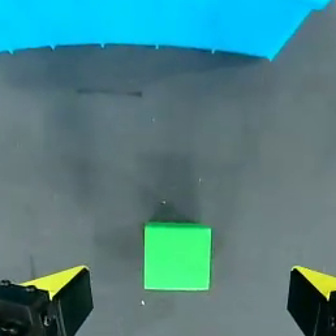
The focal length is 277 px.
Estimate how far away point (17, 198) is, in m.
0.132
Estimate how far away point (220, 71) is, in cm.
15.4
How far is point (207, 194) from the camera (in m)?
0.147
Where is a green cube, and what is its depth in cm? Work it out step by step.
Pixel: (176, 257)
Edge pixels: (143, 257), (211, 257)
Size in the image = 211 − 143 = 68 px
Actual size ≈ 2.9 cm
Depth = focal length × actual size / size in the image = 277 × 2.9 / 68 = 11.8 cm
